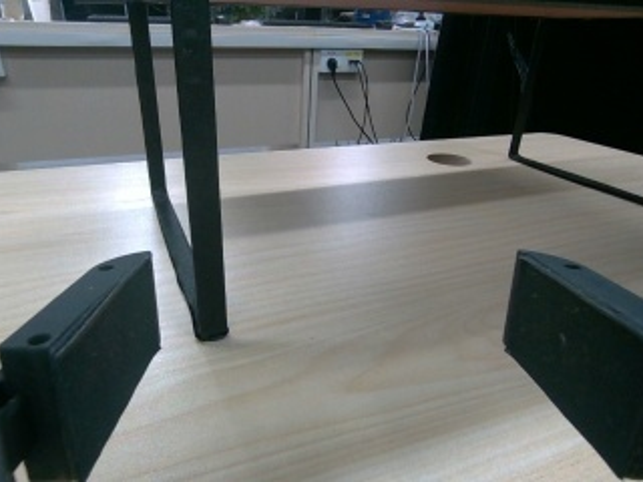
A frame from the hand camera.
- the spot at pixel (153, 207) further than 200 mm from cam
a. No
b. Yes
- b. Yes
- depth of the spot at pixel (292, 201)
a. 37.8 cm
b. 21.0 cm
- a. 37.8 cm
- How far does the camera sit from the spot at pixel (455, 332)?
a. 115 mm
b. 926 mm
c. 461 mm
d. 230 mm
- d. 230 mm
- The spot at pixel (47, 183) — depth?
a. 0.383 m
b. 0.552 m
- a. 0.383 m
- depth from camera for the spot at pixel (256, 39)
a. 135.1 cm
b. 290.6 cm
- a. 135.1 cm
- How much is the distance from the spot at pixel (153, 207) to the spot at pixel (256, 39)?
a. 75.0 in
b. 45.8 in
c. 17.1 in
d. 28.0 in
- b. 45.8 in
